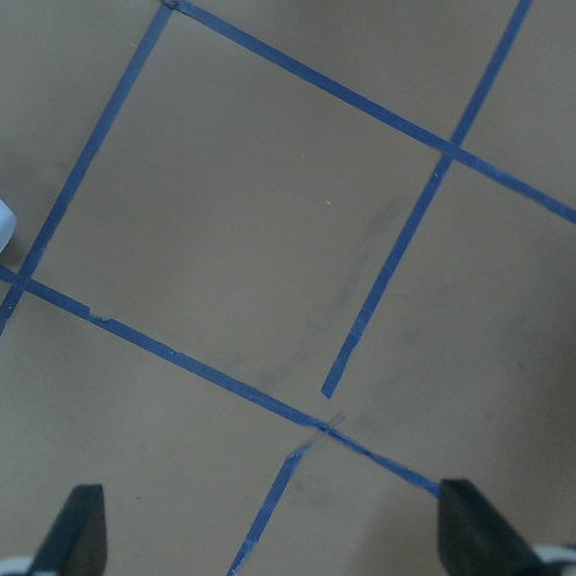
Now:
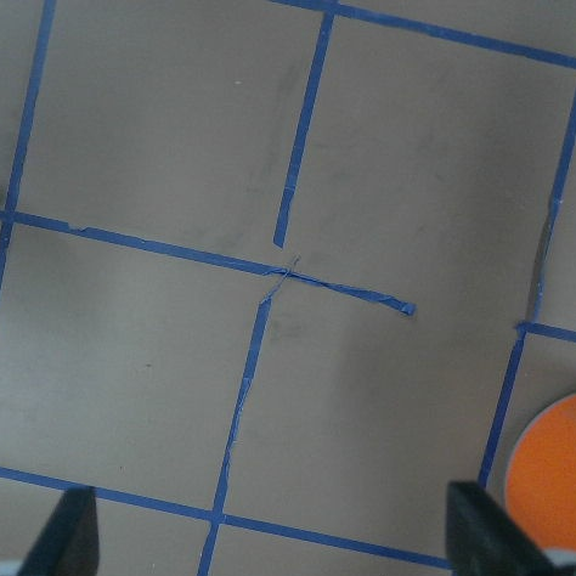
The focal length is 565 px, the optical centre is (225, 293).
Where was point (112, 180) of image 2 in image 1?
[155, 272]
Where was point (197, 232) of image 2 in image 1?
[237, 357]
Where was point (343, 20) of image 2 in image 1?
[460, 166]
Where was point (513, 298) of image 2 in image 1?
[568, 519]
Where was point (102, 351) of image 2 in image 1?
[88, 469]
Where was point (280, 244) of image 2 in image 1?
[327, 395]
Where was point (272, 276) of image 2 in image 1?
[310, 429]
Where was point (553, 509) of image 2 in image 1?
out of view
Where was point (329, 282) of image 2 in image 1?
[373, 452]
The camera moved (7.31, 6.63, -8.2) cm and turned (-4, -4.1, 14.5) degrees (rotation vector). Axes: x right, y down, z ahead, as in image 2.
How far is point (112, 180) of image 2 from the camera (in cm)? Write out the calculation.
Same point in image 1: (155, 272)
Lens distortion: small
Corrected for the turn = (155, 272) rotated by (4, 4.1, -14.5) degrees = (187, 246)
Disparity in x = 187 - 112 = 75 px
Pixels from centre = 187 - 225 = -38 px
Depth = (focal length · move right - pixels from centre · move ahead) / disparity = (565 · 7.31 - (-38) · (-8.2)) / 75 = (4130.15 - 311.6) / 75 = 3818.55 / 75 = 50.9 cm
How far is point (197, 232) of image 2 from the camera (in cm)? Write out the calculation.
Same point in image 1: (237, 357)
Lens distortion: small
Corrected for the turn = (237, 357) rotated by (4, 4.1, -14.5) degrees = (288, 308)
Disparity in x = 288 - 197 = 91 px
Pixels from centre = 288 - 225 = 63 px
Depth = (focal length · move right - pixels from centre · move ahead) / disparity = (565 · 7.31 - 63 · (-8.2)) / 91 = (4130.15 - (-516.6)) / 91 = 4646.75 / 91 = 51.1 cm
